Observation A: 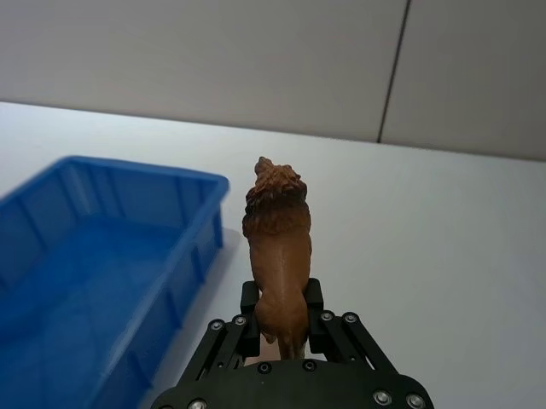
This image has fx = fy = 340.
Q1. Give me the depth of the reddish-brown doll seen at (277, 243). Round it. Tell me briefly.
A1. Depth: 16 centimeters.

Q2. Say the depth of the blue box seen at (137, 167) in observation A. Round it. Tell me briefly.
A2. Around 33 centimeters.

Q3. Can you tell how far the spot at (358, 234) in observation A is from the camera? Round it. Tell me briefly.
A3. Close to 37 centimeters.

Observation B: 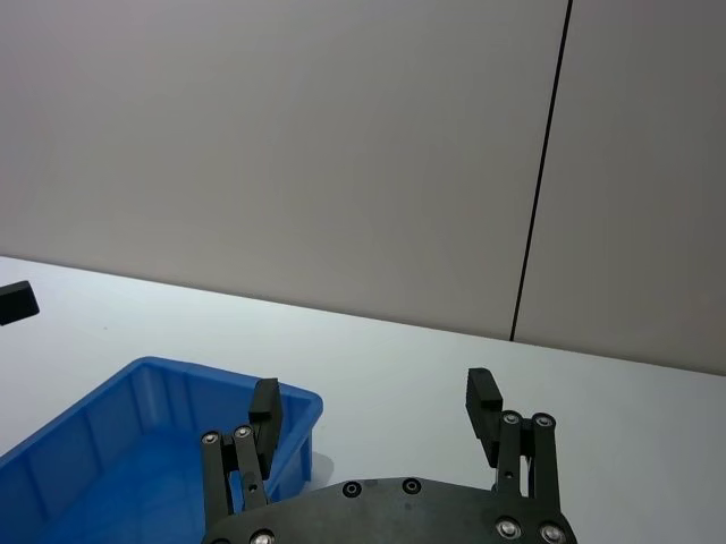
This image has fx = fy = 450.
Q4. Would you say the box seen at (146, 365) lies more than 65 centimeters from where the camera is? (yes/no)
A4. No

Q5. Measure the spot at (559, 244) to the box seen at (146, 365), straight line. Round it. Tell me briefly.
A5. Around 45 centimeters.

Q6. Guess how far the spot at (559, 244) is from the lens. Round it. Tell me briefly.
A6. Roughly 51 centimeters.

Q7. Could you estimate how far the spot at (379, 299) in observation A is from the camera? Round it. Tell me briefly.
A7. The spot at (379, 299) in observation A sits about 30 centimeters away.

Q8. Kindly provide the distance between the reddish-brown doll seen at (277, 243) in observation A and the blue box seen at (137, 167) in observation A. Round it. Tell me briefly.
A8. 22 centimeters or so.

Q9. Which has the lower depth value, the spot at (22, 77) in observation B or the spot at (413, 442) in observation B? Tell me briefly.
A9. That's the spot at (413, 442) in observation B.

